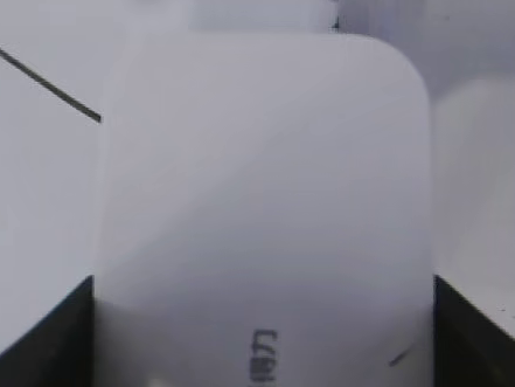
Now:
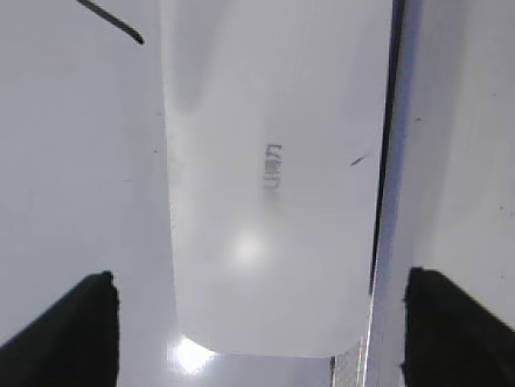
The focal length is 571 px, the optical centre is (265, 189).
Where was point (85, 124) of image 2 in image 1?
[62, 224]
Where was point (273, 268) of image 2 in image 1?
hidden
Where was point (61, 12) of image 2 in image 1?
[46, 113]
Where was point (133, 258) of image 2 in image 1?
hidden
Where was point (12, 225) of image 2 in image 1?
out of view
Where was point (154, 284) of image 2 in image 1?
out of view
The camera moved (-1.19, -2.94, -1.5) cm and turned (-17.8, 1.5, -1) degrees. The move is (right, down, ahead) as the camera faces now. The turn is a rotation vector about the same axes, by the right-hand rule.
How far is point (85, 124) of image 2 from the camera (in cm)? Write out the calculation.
In image 1: (62, 224)
Lens distortion: small
Corrected for the turn = (62, 224) rotated by (17.8, -1.5, 1) degrees = (39, 39)
Disparity in y = 39 - 124 = -85 px
Pixels from centre = 39 - 189 = -150 px
Depth = (focal length × move down - pixels from centre × move ahead) / disparity = (571 × (-2.94) - (-150) × (-1.5)) / (-85) = (-1678.74 - 225) / (-85) = -1903.74 / (-85) = 22.4 cm
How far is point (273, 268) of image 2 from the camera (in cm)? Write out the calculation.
In image 1: hidden, so can't triangulate
Estimated depth ≈ 20.8 cm
